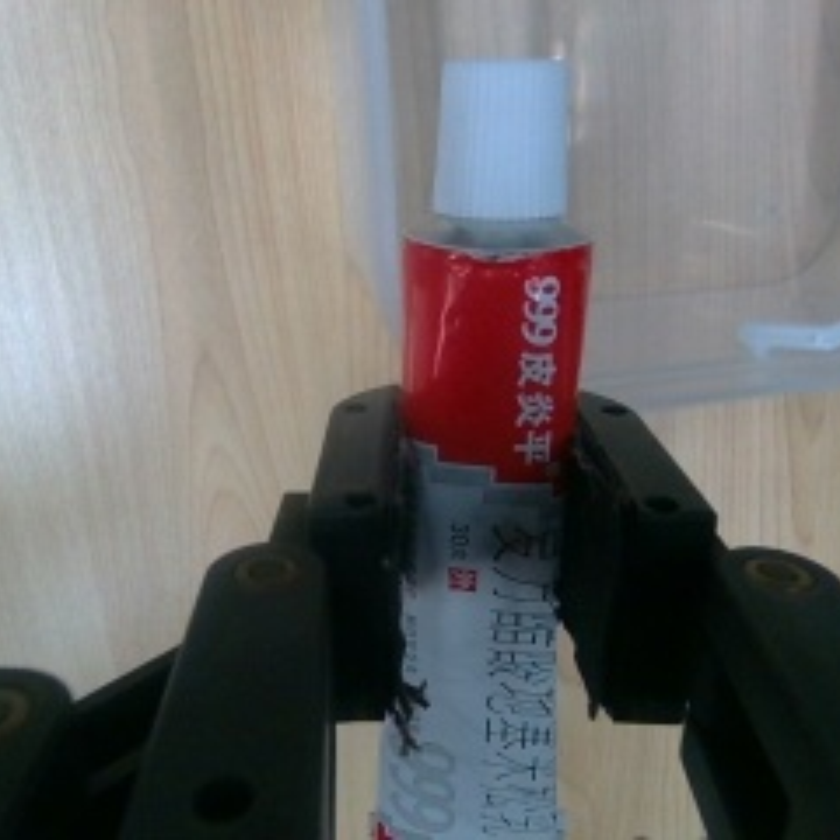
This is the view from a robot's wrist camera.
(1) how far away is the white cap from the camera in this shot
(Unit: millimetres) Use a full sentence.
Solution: From the look of it, the white cap is 82 mm from the camera.
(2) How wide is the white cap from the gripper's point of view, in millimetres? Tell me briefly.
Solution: The white cap is approximately 14 mm in width.
